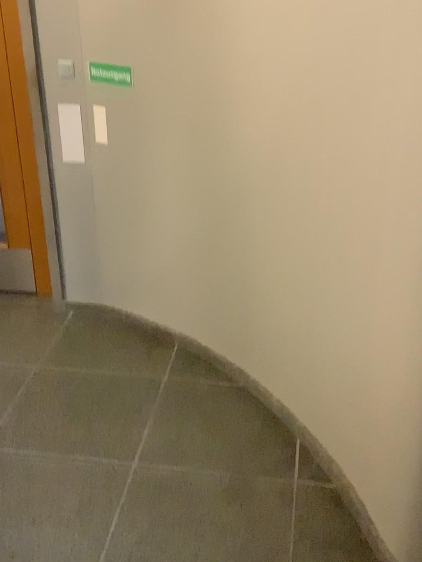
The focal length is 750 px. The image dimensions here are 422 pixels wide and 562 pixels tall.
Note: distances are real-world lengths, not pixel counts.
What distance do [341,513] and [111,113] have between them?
232cm

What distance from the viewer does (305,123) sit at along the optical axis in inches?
118

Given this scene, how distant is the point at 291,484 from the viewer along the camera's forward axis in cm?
330

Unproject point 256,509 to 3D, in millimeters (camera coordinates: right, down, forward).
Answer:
(189, 952, 3178)

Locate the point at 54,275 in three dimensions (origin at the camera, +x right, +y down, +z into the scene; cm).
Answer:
(-98, -3, 466)

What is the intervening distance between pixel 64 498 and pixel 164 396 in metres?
0.82

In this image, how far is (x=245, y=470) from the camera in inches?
134

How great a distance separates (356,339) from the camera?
9.71ft

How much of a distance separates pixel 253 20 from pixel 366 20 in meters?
0.75

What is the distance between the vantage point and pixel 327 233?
119 inches

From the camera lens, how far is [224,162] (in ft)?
11.7

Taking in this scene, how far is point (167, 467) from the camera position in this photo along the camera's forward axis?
3421 mm

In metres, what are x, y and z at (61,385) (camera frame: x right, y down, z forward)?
(-0.79, 0.55, 3.97)

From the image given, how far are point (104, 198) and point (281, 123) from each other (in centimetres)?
147

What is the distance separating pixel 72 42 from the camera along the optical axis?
394cm

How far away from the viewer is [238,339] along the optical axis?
391cm

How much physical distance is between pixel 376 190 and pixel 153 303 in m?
2.01
